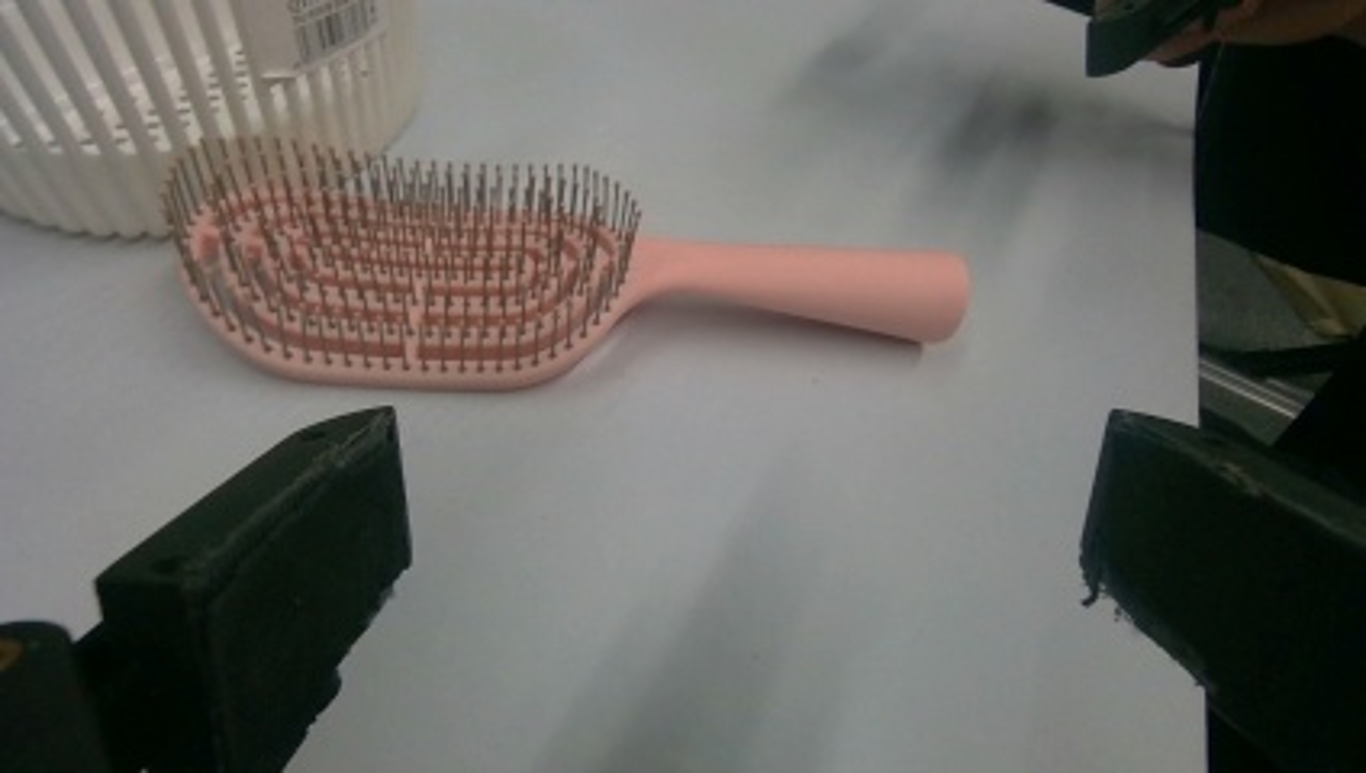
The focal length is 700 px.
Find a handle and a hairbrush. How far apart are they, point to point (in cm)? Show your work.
Handle: pixel (881, 291), depth ≈ 21.5 cm
Hairbrush: pixel (384, 272), depth ≈ 19.8 cm
Gap in the image plane ≈ 14.5 cm
Depth gap = 21.5 − 19.8 = 1.7 cm
Total distance = √(gap in the image plane² + depth gap²) = √(14.5² + 1.7²) = 14.6 cm
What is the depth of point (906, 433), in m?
0.21
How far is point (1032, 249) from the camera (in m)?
0.29
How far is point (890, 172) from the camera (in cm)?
30.5
